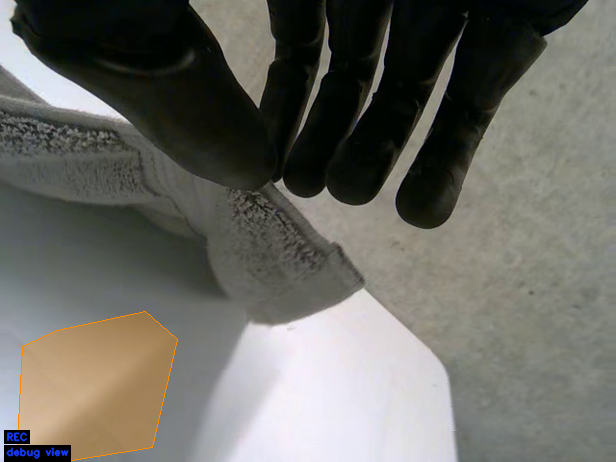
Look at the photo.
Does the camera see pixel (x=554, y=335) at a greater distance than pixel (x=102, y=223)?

yes

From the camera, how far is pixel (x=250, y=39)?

Looks like 72.2 cm.

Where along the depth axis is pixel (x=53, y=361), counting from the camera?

I'd say 26.5 cm.

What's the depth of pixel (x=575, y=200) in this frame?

Roughly 61.8 cm.

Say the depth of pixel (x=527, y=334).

68.5 cm or so.

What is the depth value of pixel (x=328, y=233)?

Approximately 75.7 cm.

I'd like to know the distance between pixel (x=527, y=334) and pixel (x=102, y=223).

About 71.1 cm.

